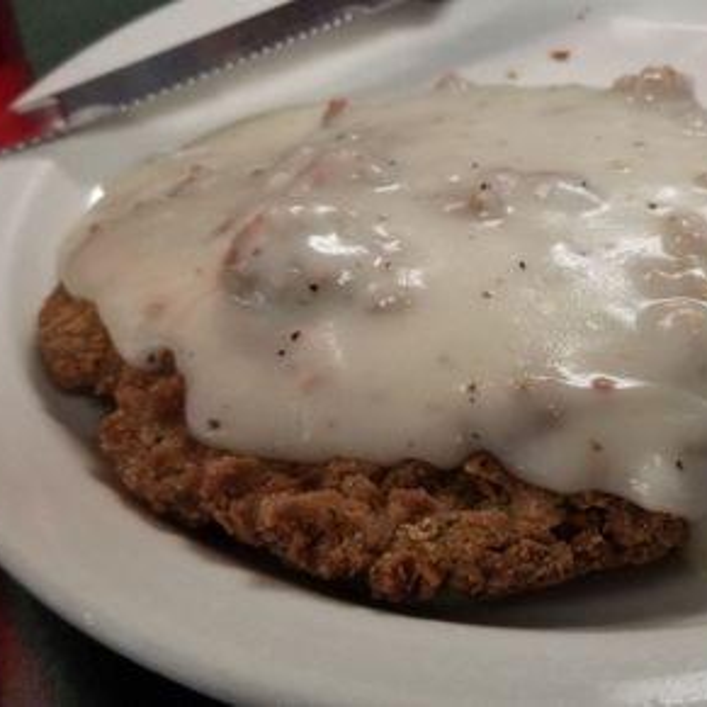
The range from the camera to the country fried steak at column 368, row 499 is 42.1 centimetres.
